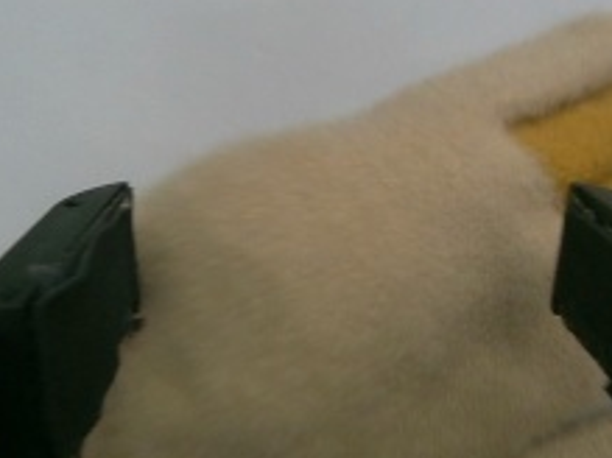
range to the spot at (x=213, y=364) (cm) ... 9.4
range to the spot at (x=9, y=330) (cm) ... 6.3
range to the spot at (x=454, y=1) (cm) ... 16.1
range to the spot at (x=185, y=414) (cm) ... 9.3
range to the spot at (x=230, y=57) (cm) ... 15.2
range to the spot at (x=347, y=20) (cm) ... 15.7
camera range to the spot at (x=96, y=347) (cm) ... 7.9
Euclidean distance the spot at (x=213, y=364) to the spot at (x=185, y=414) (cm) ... 0.8
